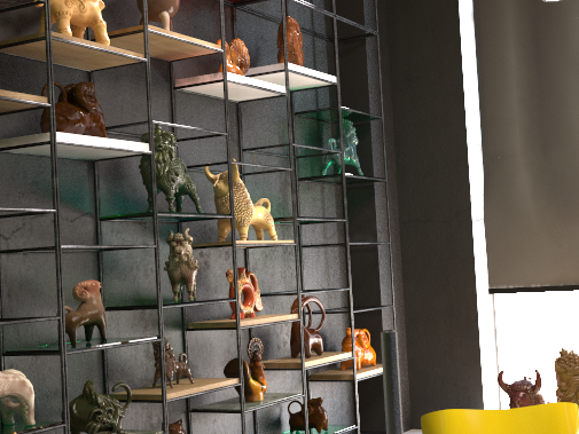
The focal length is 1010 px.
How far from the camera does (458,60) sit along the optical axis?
556 centimetres

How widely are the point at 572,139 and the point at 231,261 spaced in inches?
76.4

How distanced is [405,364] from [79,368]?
2437 mm

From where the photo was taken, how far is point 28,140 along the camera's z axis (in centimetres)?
334

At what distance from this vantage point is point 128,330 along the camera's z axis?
3.92 metres

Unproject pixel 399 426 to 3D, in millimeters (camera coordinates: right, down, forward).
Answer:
(127, 243, 1165)

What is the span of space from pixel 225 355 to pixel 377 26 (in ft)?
6.73

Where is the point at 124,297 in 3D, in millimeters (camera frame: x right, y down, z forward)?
(-629, 307, 3915)

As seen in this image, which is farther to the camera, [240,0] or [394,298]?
[394,298]

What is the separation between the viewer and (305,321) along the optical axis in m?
5.07

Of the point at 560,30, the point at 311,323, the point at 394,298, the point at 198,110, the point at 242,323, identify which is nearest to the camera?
the point at 242,323

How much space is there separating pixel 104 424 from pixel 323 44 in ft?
9.19

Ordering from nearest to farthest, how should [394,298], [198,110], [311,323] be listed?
[198,110], [311,323], [394,298]

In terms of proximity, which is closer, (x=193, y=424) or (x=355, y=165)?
(x=193, y=424)

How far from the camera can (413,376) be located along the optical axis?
18.6 feet

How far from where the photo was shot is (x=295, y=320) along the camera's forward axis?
4.47 metres

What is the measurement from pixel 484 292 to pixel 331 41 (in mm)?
1620

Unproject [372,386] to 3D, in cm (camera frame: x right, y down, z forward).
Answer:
(45, 92, 546)

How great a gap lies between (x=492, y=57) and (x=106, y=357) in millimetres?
2807

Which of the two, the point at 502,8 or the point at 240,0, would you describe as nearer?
the point at 240,0

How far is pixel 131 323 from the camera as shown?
155 inches

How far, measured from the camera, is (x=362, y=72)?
217 inches

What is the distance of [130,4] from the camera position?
4080 millimetres
